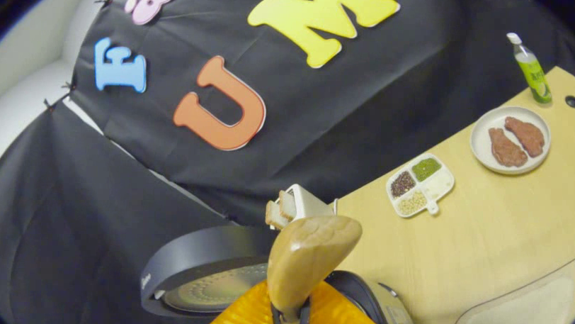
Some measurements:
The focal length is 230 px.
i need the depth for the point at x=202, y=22 approximately 53.5 cm
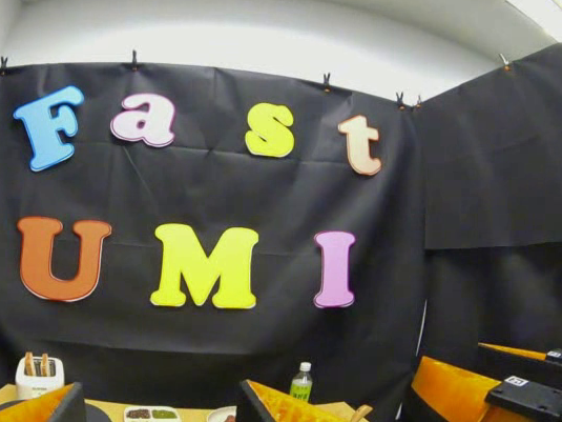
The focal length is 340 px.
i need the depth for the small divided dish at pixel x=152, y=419 approximately 66.3 cm
